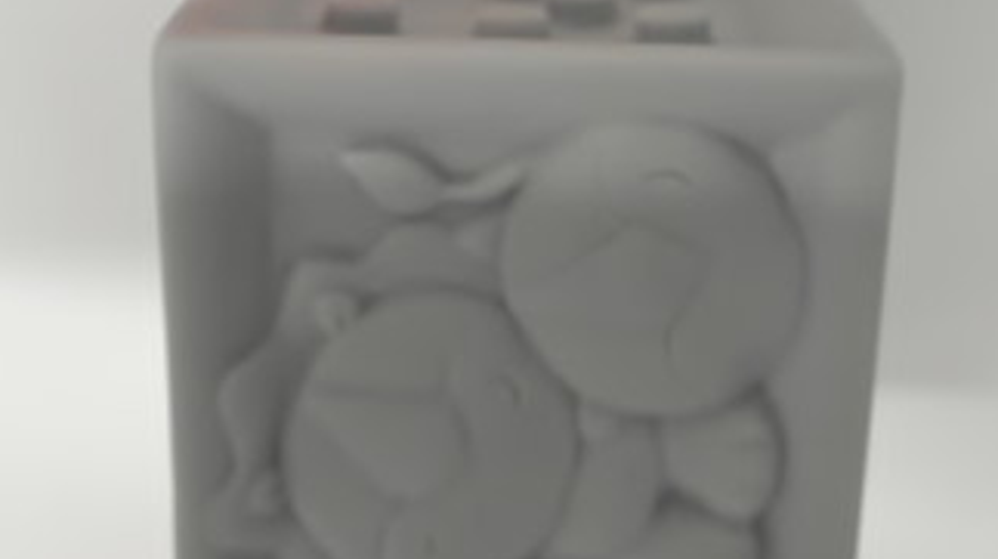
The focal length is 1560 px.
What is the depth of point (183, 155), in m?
0.114
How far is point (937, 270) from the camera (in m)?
0.172
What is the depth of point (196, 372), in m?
0.119
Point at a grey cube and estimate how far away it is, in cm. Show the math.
Position in the image: (529, 168)
Edge pixels: (169, 282), (880, 297)
Apparent size = √((880 - 169)² + (297 - 282)²) = 711 px
Physical size ≈ 5.3 cm
Depth = focal length × physical size / apparent size = 1560 × 5.3 / 711 = 11.6 cm
